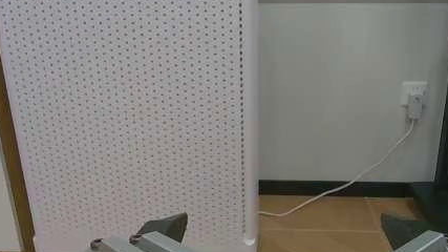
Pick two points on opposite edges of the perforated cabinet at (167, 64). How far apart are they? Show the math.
Actual size ≈ 55.6 cm
Opposite edges: (4, 68), (256, 63)
Size in pixels = √((256 − 4)² + (68 − 63)²) = 252 px
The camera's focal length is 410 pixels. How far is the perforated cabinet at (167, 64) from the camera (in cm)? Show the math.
Distance = focal length × actual size ÷ size in pixels = 410 × 55.6 ÷ 252 = 90.5 cm
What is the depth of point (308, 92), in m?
1.435
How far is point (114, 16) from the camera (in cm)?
85.6
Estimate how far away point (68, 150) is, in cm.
95.2
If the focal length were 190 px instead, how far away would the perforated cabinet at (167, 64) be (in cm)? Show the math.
Distance = focal length × actual size ÷ size in pixels = 190 × 55.6 ÷ 252 = 41.9 cm
